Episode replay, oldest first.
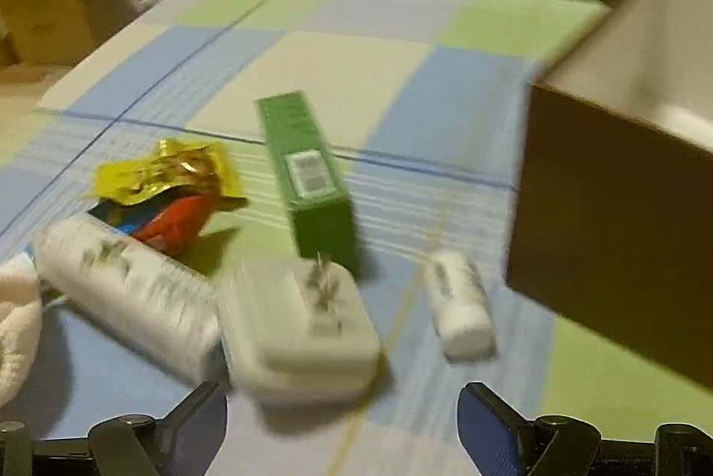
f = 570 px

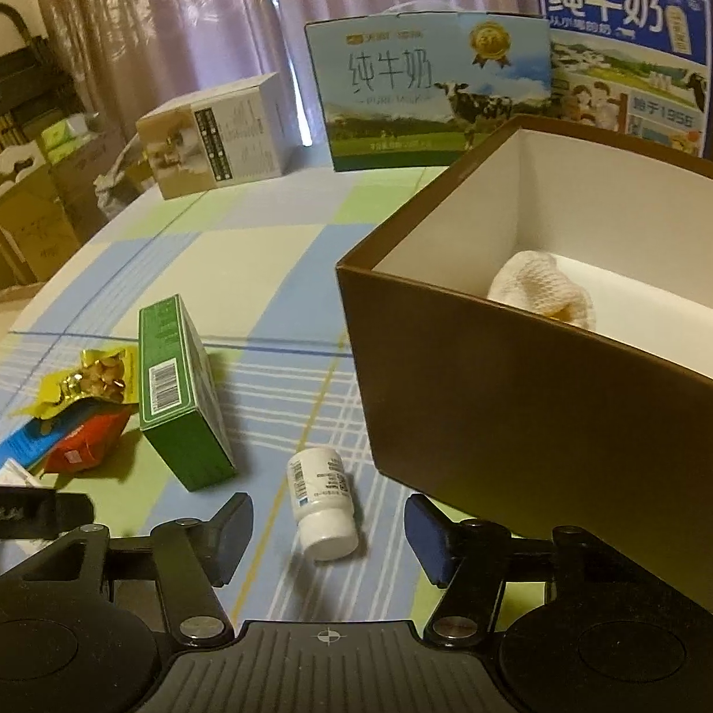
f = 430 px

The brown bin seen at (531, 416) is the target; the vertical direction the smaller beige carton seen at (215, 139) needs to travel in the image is down.
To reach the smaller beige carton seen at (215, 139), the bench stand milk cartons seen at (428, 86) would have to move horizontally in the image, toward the left.
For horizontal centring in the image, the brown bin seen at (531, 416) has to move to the left.
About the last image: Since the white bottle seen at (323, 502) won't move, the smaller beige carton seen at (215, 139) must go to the right in the image to meet it.
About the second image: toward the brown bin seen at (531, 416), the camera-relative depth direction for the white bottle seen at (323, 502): closer
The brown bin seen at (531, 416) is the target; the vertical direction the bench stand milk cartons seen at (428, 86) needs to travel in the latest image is down.
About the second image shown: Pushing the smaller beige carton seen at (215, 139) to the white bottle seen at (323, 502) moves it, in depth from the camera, closer
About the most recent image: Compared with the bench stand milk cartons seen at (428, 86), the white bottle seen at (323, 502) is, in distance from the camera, closer.
